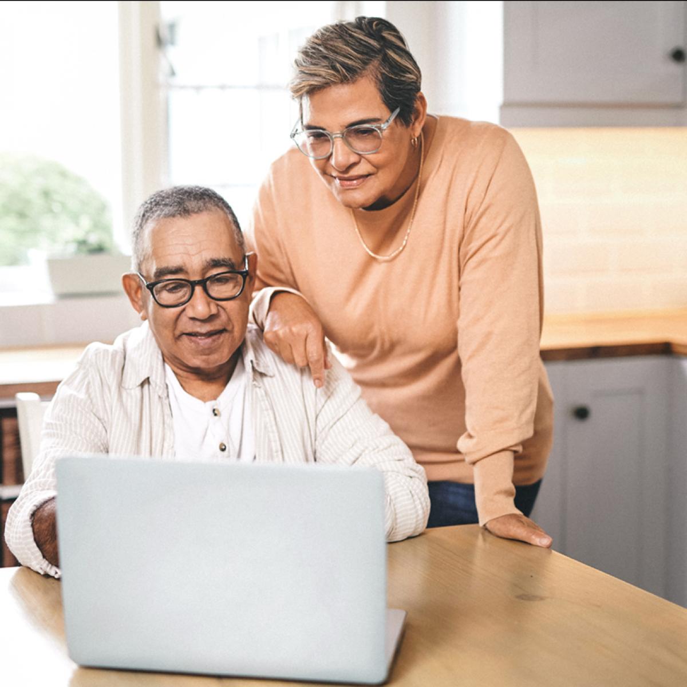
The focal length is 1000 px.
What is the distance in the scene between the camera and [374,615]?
0.99m

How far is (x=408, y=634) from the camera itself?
115 centimetres

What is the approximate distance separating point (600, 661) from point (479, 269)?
768 mm

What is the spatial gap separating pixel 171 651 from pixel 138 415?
24.7 inches

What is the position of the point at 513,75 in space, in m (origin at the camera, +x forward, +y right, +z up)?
(2.94, 0.50, 0.79)

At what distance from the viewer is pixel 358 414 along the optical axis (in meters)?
1.68

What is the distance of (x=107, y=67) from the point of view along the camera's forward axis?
3.18m

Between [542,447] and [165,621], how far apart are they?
3.63 feet

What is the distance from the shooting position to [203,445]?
1.68 metres

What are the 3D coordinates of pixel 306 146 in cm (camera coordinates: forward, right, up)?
(177, -7, 35)

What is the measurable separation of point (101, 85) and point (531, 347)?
207 cm

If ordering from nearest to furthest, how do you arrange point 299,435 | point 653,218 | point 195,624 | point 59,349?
point 195,624 < point 299,435 < point 59,349 < point 653,218

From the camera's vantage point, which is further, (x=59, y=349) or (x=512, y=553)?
(x=59, y=349)

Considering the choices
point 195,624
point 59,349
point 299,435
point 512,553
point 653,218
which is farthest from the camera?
point 653,218

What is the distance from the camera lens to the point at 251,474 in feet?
3.21

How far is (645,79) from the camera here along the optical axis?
307cm

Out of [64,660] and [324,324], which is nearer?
[64,660]

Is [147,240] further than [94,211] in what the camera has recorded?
No

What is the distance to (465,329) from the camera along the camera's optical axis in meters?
1.67

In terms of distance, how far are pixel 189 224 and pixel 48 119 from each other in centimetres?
173

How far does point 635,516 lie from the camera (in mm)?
2955

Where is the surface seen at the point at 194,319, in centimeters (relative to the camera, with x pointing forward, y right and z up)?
(160, -24, 4)

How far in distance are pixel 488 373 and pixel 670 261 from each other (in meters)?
2.20
